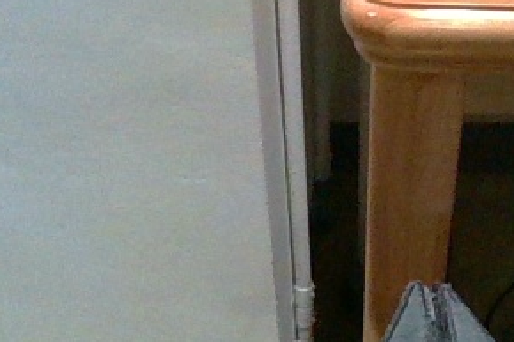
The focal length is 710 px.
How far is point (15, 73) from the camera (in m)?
0.612
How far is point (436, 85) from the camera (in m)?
0.287
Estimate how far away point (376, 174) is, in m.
0.318
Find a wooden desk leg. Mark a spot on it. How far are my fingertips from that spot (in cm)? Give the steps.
Where the fingertips would meet: pixel (424, 309), depth ≈ 10.2 cm
Wooden desk leg: pixel (417, 107), depth ≈ 29.3 cm
Forward = object depth − fingertip depth = 29.3 − 10.2 = 19.1 cm
Right of the fingertips ≈ 1.4 cm
Down from the fingertips ≈ -4.3 cm
Straight-line distance = √(forward² + right² + down²) = √(19.1² + 1.4² + (-4.3)²) = 19.6 cm
